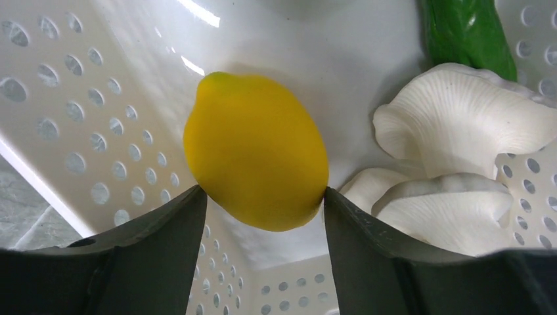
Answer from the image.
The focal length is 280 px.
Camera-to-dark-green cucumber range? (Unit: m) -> 0.125 m
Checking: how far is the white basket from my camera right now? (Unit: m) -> 0.113 m
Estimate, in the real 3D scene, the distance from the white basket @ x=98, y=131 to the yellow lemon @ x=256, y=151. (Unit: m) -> 0.064 m
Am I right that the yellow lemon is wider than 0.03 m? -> yes
